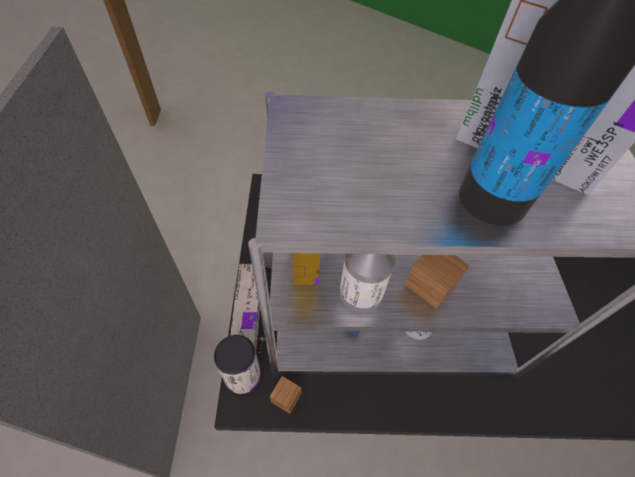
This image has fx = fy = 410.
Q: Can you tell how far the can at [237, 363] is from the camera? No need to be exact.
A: 25 inches
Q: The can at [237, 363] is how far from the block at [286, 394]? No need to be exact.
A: 5 inches
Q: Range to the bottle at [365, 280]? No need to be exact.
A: 20 inches
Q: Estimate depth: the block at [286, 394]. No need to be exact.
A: 28 inches
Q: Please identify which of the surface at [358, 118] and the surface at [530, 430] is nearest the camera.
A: the surface at [358, 118]
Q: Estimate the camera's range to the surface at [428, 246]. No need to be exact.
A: 16 inches
